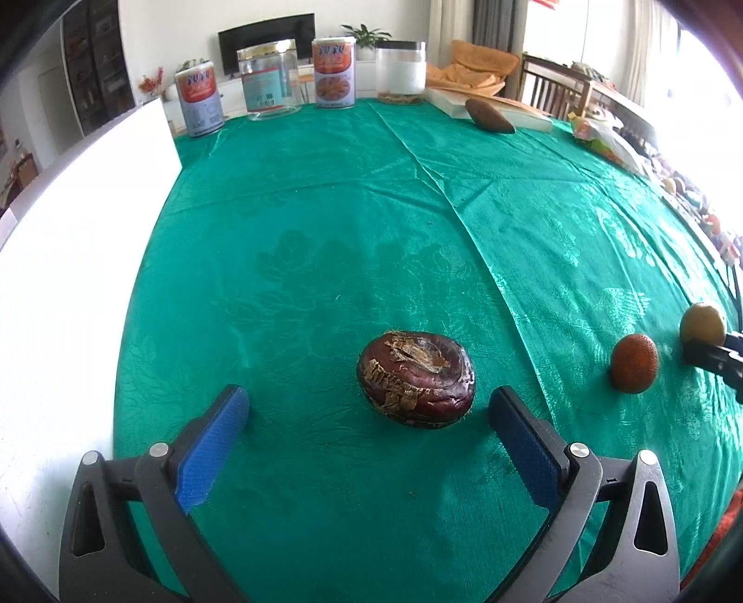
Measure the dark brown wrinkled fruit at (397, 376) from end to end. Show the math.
True span ≈ 4.2 cm
Edges: (356, 371), (474, 386)
Span in the image = sqrt((474 - 356)^2 + (386 - 371)^2) = 119 px
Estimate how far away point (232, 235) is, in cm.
17.7
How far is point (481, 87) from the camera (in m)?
1.264
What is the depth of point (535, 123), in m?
0.350
